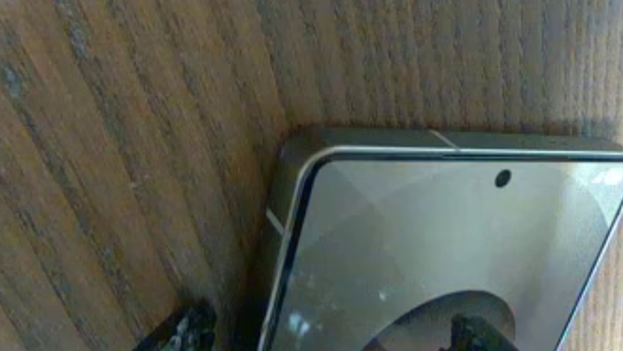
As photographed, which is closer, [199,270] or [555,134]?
[199,270]

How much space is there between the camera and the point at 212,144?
3.42 inches

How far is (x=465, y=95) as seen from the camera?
0.345 ft

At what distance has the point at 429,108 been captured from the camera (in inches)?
4.04

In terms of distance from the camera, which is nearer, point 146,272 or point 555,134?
point 146,272

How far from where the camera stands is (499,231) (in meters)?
0.112

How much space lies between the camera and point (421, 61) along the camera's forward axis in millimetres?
97

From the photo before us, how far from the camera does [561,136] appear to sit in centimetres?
12.4

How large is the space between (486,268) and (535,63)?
0.130 ft

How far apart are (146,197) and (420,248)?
0.152ft

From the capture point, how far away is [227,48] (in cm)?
8.1

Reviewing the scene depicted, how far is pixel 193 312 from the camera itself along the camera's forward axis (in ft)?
0.320

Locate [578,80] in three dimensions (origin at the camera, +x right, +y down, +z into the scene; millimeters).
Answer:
(53, -19, 118)

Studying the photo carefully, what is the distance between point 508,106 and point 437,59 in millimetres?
22

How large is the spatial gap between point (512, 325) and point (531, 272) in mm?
14

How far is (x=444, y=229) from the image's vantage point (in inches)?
4.14

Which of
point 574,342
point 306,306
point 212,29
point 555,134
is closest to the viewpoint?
point 212,29

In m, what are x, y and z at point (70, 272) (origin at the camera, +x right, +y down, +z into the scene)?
(-0.033, 0.013, 0.086)

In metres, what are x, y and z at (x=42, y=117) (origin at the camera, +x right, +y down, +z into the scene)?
(-0.032, -0.007, 0.074)

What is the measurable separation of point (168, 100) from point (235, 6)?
0.049 ft

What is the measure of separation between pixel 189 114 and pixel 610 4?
3.26 inches

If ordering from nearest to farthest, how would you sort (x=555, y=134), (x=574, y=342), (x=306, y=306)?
(x=306, y=306) → (x=555, y=134) → (x=574, y=342)

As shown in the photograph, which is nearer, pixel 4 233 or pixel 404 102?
pixel 4 233
